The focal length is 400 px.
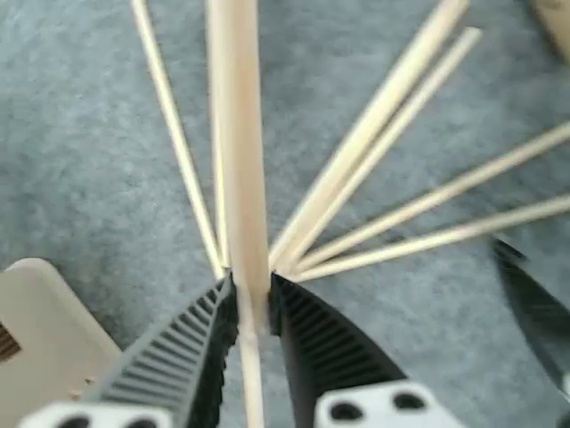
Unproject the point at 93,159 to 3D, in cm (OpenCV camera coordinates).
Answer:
(-9.4, -2.5, 20.9)

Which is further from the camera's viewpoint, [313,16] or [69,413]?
[313,16]

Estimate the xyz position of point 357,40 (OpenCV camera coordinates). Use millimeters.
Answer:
(39, -81, 195)

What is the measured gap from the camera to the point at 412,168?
20.8cm

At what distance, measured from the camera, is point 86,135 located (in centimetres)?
20.7

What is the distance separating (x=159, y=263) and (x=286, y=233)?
72mm

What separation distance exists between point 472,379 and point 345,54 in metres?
0.194

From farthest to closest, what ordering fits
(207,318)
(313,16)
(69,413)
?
1. (313,16)
2. (207,318)
3. (69,413)

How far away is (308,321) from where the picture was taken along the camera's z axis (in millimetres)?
102

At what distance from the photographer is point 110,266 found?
0.727 feet

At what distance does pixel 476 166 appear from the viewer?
206 mm

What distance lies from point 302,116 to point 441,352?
153mm

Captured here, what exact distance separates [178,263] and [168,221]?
2.4 cm

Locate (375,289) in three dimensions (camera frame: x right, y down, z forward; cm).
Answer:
(5.5, 4.5, 22.4)

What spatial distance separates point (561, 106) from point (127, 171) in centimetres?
22.0

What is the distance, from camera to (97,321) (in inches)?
9.08

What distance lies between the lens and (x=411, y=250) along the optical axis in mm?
215

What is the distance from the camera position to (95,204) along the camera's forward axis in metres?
0.214

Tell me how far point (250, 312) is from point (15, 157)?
0.161 metres

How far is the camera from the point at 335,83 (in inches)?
7.85

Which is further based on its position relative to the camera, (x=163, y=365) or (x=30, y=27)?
(x=30, y=27)

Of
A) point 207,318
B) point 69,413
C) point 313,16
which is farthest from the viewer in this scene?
point 313,16

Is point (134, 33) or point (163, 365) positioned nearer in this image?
point (163, 365)
